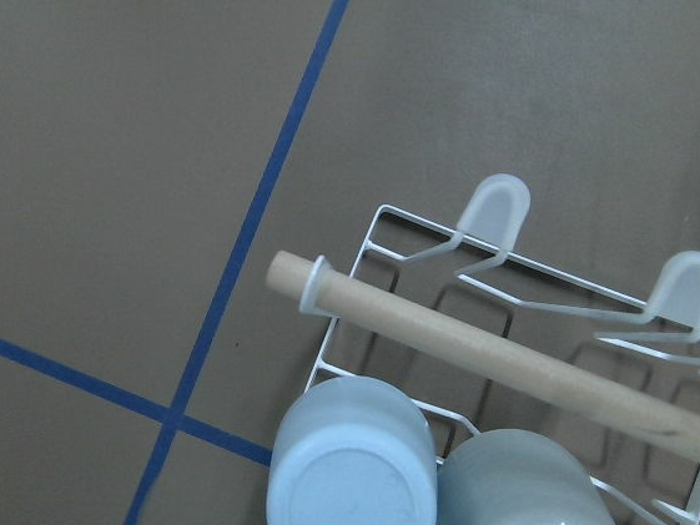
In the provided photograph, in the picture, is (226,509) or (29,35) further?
(29,35)

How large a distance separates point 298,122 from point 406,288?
0.418 ft

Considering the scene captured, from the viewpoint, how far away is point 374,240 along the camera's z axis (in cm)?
35.9

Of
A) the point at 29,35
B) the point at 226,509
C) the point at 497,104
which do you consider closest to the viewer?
the point at 226,509

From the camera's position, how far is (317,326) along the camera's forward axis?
35.6 cm

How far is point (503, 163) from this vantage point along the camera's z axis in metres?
0.362

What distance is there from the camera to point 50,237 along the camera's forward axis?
37.3cm

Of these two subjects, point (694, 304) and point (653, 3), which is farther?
point (653, 3)

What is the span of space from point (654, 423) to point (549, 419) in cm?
17.6

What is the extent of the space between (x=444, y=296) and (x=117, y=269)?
208 millimetres

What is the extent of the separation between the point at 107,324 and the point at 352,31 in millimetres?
247

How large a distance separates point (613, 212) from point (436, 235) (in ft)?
0.353

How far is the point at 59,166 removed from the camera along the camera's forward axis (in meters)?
0.379

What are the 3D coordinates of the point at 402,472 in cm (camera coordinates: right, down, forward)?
(1.7, 6.9, 19.1)

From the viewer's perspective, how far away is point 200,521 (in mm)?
345

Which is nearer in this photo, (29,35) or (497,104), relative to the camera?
(497,104)

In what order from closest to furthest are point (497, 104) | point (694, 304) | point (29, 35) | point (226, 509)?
point (694, 304), point (226, 509), point (497, 104), point (29, 35)

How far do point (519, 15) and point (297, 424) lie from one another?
0.980ft

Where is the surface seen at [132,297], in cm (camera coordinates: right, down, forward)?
(-13.9, 2.2, 36.5)

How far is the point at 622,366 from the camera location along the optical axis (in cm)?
34.3

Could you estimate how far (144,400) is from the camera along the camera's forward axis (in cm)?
35.6

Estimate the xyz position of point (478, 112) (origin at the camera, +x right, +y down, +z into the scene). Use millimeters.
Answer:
(81, -95, 367)

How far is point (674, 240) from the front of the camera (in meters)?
0.351
